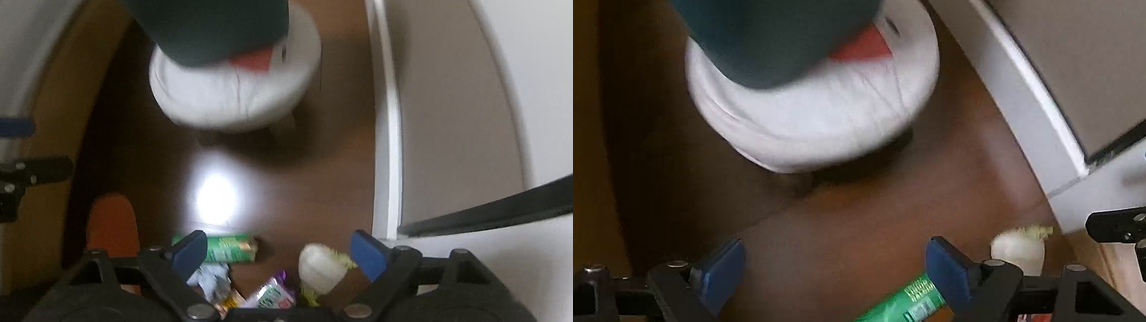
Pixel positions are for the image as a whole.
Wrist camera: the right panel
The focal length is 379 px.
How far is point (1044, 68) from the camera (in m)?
0.42
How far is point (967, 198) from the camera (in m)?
0.51
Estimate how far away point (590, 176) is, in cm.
30.6
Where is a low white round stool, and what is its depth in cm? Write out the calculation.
Position in the image: (820, 110)
Opposite edges: (705, 120), (938, 48)
Apparent size = √((938 - 705)² + (120 - 48)²) = 244 px
Physical size ≈ 25.1 cm
Distance = focal length × physical size / apparent size = 379 × 25.1 / 244 = 39.0 cm
